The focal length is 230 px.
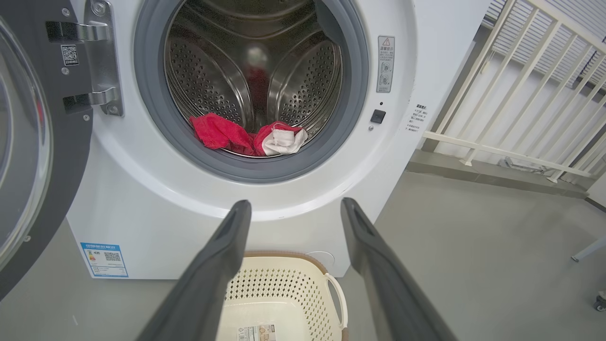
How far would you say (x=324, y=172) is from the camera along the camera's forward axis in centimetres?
46.2

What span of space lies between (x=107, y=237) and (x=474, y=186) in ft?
5.583

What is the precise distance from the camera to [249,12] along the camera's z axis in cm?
53.9

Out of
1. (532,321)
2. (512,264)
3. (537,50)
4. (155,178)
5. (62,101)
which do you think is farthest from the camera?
(537,50)

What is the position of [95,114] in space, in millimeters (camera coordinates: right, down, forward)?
(-292, -75, 325)

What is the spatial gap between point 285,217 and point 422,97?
1.107ft

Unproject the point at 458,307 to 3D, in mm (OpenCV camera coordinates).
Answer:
(468, 415, 668)

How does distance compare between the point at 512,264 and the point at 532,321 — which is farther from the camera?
the point at 512,264

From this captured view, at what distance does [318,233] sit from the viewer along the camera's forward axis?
1.738ft

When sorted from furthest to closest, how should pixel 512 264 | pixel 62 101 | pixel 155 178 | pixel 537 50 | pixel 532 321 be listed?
pixel 537 50
pixel 512 264
pixel 532 321
pixel 155 178
pixel 62 101

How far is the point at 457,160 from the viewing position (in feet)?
4.989

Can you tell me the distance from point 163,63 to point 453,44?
16.92 inches

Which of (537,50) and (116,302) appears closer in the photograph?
(116,302)

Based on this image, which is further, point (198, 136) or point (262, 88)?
point (262, 88)

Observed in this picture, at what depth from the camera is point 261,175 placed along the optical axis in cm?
44.3

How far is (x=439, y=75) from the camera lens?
1.206ft

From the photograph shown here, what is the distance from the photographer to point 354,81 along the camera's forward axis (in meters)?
0.371

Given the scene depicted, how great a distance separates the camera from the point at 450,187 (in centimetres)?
130.6

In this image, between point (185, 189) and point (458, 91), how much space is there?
60.29 inches

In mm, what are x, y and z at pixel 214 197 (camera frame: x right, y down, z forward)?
(-165, 60, 450)

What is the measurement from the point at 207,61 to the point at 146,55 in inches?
12.39

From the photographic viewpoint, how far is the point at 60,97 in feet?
0.778

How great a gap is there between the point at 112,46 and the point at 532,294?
129.9 centimetres
